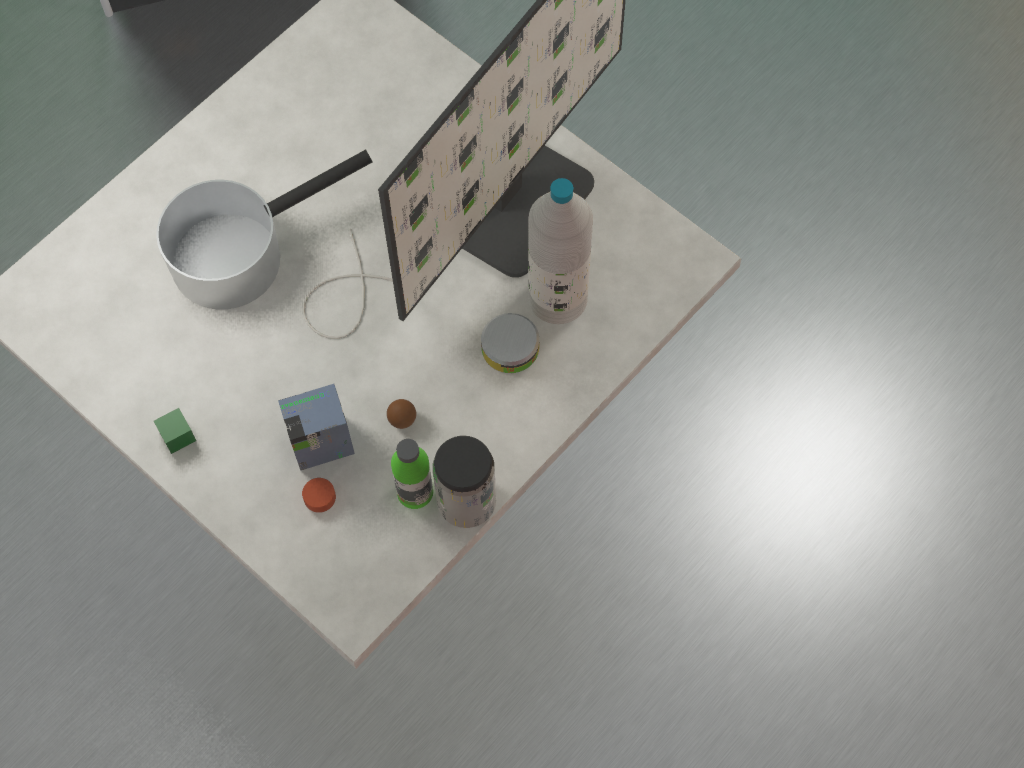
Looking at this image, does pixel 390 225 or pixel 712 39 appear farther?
pixel 712 39

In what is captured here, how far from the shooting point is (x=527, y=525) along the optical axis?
128.29 inches

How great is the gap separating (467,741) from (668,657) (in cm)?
41.9

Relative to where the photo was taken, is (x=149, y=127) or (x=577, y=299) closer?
(x=577, y=299)

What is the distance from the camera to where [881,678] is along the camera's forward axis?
10.242 feet

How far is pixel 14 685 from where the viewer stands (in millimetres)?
3132

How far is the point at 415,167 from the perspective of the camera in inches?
80.98

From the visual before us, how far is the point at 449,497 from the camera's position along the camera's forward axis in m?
2.175

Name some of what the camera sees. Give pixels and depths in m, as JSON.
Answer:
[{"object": "monitor", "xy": [497, 148], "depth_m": 2.281}, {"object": "bottle", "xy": [559, 254], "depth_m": 2.218}]

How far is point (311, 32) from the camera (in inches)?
103.72

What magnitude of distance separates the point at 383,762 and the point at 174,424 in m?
1.031

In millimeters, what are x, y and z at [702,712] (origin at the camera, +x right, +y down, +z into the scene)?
(362, 625, 3098)

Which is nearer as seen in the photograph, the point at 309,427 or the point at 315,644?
the point at 309,427

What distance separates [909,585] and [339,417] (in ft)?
4.754

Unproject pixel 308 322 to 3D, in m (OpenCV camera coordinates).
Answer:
(-0.301, -0.091, 2.410)

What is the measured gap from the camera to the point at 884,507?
3267 millimetres

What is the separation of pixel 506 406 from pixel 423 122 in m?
0.506

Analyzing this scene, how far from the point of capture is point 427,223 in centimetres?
220.1
